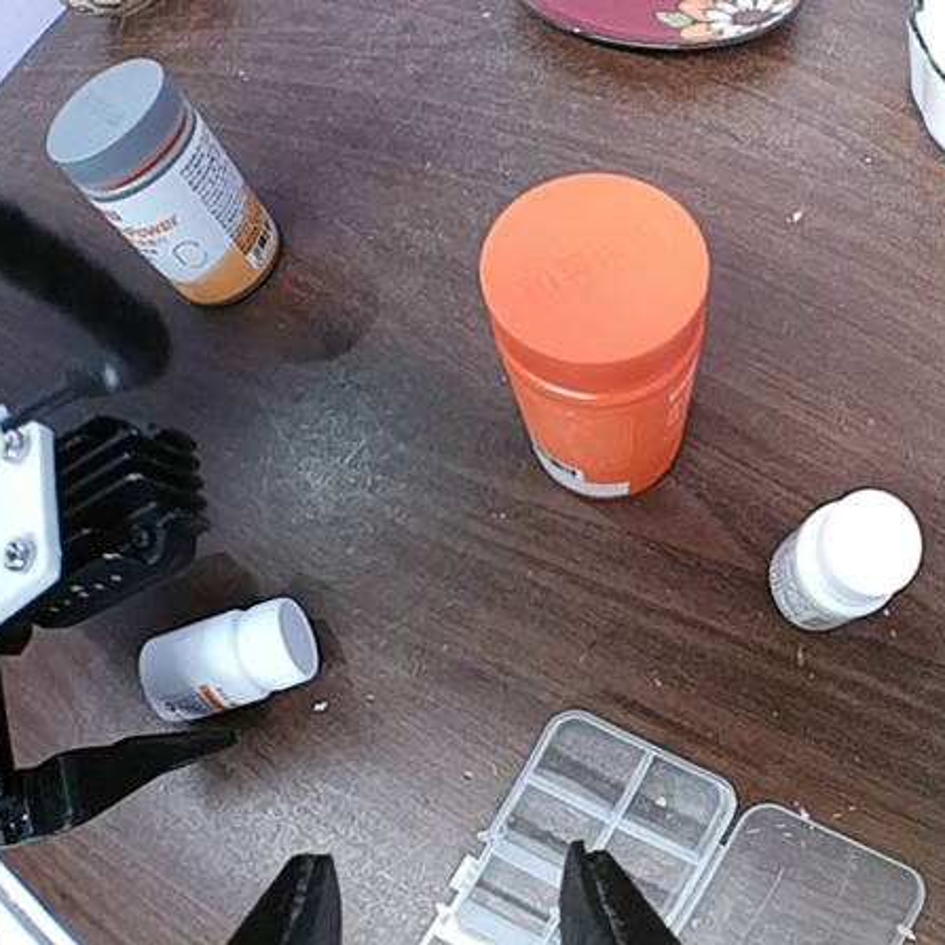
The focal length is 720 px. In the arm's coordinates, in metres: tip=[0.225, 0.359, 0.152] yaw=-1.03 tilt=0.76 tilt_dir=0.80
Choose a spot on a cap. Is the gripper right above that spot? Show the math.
Cap: pixel (593, 265)
Spot straight below the gripper: (549, 797)
Error right in the image ≈ 0.027 m
Error up in the image ≈ 0.118 m
Image right, in the arm's axes = (cos(yaw), sin(yaw)) = (cos(-1.03), sin(-1.03)) = (0.515, -0.857)
Image up, in the arm's axes = (-sin(yaw), cos(yaw)) = (0.857, 0.515)
Move = error right × image right + error up × image up = 0.027 × (0.515, -0.857) + 0.118 × (0.857, 0.515) = (0.115, 0.038) m
New position = tip + move = (0.225, 0.359) + (0.115, 0.038) = (0.340, 0.397) m
Length of the move = √(0.115² + 0.038²) = 0.121 m
Lined up (within 0.02 m)? 0.121 ≥ 0.02, so no
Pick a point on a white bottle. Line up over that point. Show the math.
White bottle: pixel (857, 548)
Spot straight below the gripper: (549, 797)
Error right in the image ≈ 0.089 m
Error up in the image ≈ 0.061 m
Image right, in the arm's axes = (cos(yaw), sin(yaw)) = (cos(-1.03), sin(-1.03)) = (0.515, -0.857)
Image up, in the arm's axes = (-sin(yaw), cos(yaw)) = (0.857, 0.515)
Move = error right × image right + error up × image up = 0.089 × (0.515, -0.857) + 0.061 × (0.857, 0.515) = (0.098, -0.045) m
New position = tip + move = (0.225, 0.359) + (0.098, -0.045) = (0.323, 0.314) m
Length of the move = √(0.098² + (-0.045)²) = 0.108 m
Lined up to begin with (within 0.02 m)? 0.108 ≥ 0.02, so no
